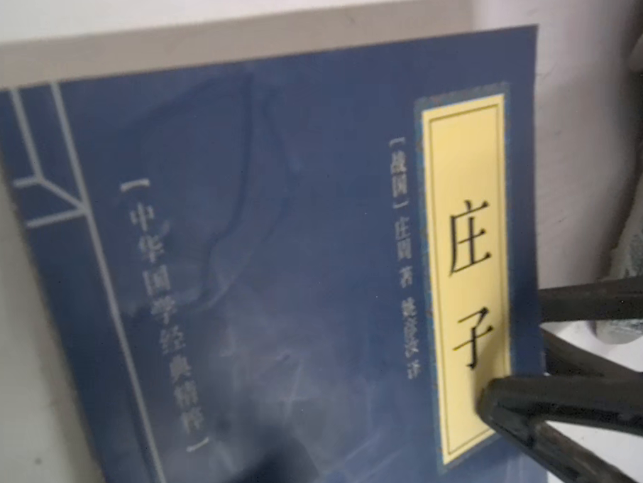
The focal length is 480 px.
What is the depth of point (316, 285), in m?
0.108
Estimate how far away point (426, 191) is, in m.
0.119
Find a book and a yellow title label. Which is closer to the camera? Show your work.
Book: at (279, 214), depth ≈ 9.9 cm
Yellow title label: at (463, 129), depth ≈ 12.0 cm
Compare the depths: 9.9 < 12.0
Answer: book
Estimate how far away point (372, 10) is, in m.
0.109
